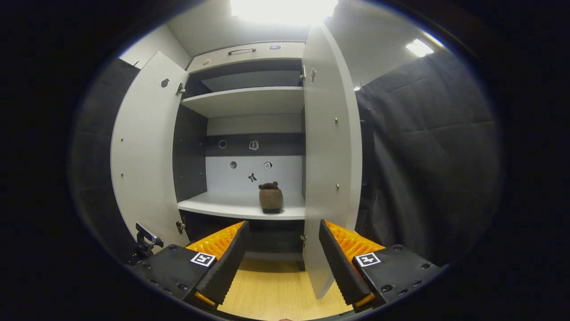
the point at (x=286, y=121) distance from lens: 72.3 centimetres
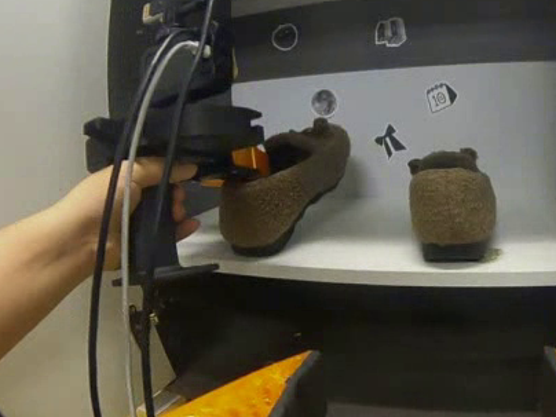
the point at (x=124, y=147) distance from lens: 31.5 centimetres
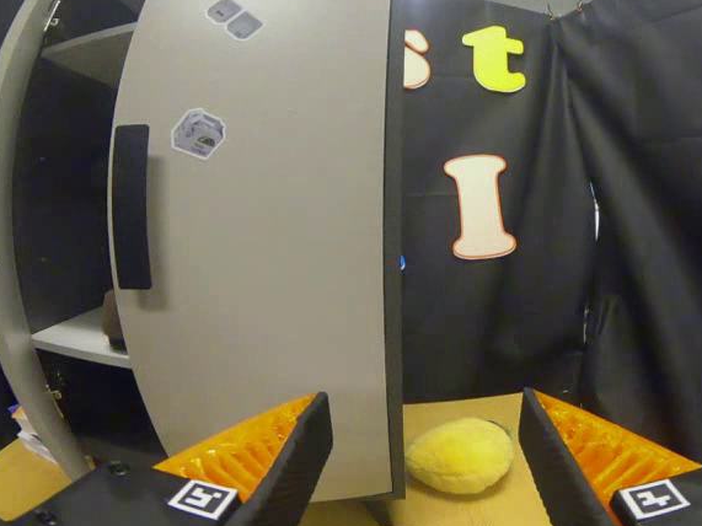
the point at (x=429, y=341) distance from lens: 108.8 centimetres
